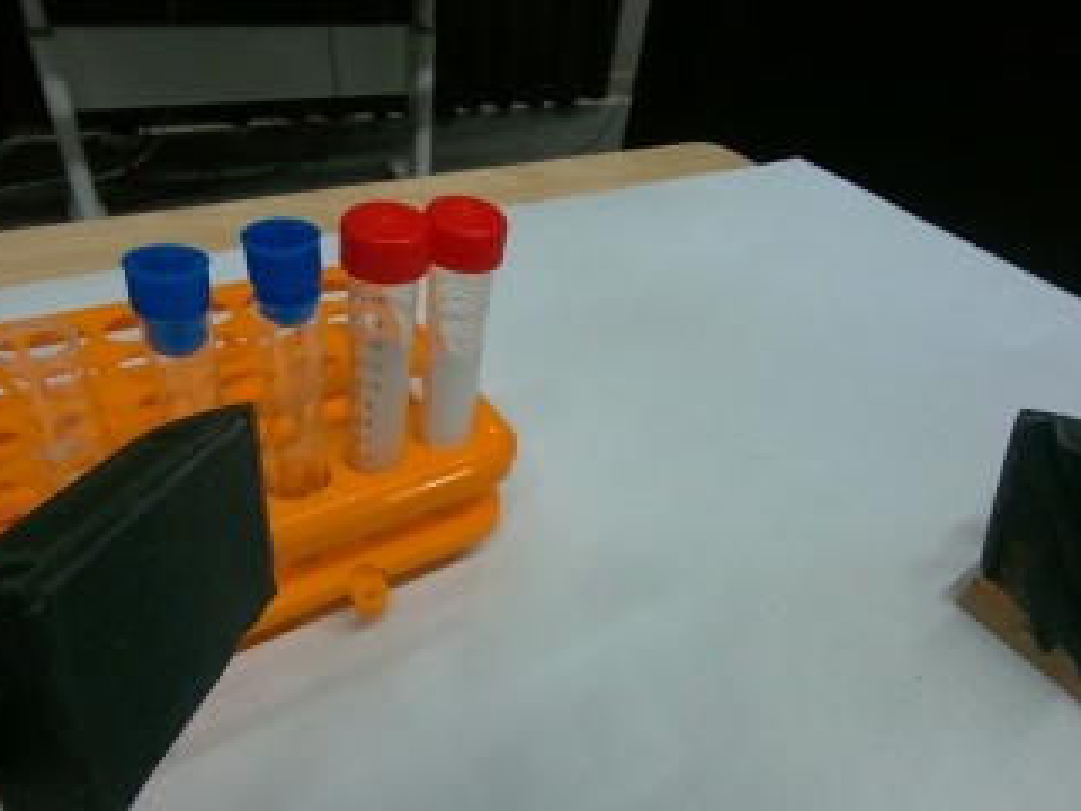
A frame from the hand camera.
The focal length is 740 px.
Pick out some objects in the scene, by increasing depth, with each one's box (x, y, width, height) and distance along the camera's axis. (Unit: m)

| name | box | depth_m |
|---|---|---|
| blue-capped test tube | [122, 243, 98, 179] | 0.145 |
| blue-capped test tube | [240, 216, 88, 284] | 0.152 |
| clear glass test tube | [341, 203, 88, 270] | 0.162 |
| clear glass test tube | [419, 196, 88, 253] | 0.175 |

